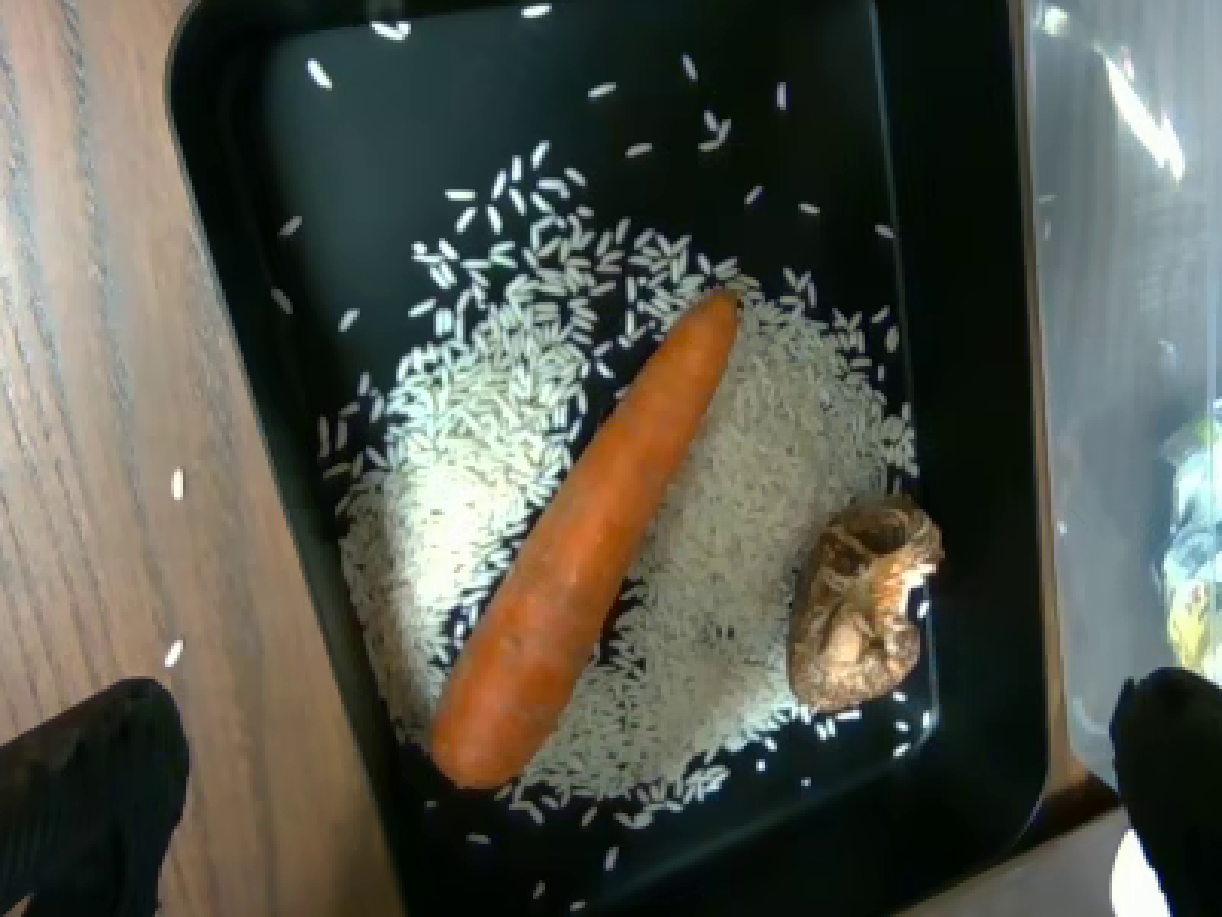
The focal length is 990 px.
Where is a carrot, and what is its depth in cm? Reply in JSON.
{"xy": [528, 653], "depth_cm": 23.4}
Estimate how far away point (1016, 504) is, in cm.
27.6
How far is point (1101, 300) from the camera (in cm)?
31.8
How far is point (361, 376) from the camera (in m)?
0.229
